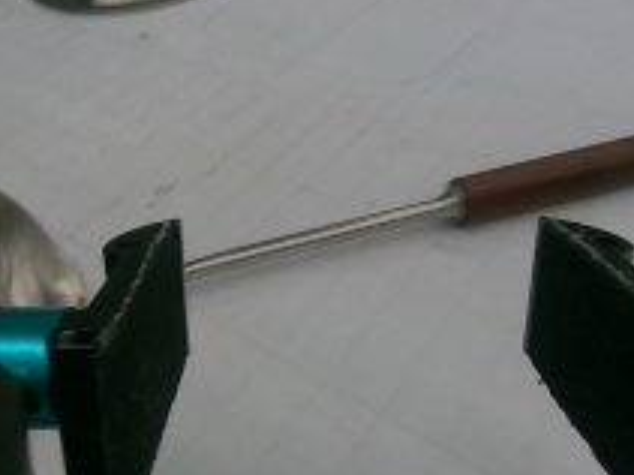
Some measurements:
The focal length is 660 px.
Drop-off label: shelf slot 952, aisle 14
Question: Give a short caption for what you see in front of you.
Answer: Brown-handled metal utensil on a pale surface

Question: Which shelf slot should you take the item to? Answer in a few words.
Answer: Shelf slot 952

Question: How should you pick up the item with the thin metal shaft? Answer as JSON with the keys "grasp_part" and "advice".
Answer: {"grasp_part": "brown handle", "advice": "close the fingers across the handle and lift gently"}

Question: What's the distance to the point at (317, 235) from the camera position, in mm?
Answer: 231

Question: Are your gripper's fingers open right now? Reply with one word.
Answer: Yes

